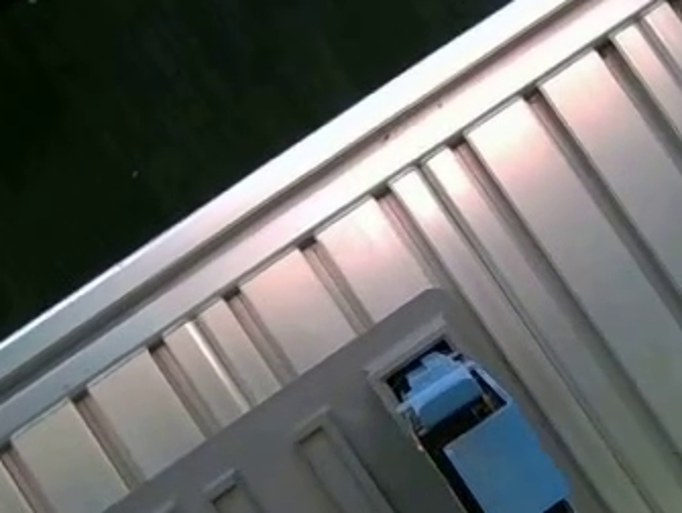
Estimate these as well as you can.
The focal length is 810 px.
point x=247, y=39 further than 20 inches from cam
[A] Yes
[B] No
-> A
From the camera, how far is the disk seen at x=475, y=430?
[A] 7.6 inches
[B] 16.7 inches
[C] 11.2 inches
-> A
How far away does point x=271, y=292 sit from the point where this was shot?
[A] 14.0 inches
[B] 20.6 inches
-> A
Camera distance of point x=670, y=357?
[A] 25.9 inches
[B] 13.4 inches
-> B
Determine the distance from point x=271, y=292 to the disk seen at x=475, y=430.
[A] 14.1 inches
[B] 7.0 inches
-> B
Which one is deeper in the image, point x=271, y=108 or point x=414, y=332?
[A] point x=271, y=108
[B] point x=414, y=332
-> A
